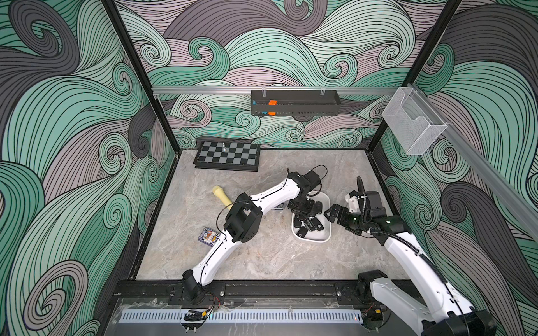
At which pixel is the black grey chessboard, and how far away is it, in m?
(211, 154), 1.155 m
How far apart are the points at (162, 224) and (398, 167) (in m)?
1.182
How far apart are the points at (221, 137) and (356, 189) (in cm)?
81.5
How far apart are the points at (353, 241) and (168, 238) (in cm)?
80.1
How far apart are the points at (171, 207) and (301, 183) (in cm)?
66.1
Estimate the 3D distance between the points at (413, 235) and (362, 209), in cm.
14.5
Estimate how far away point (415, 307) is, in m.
0.502
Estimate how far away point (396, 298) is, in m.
0.547
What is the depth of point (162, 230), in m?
0.913
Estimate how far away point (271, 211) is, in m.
0.972
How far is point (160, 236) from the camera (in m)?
0.899
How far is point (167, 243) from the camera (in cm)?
87.5
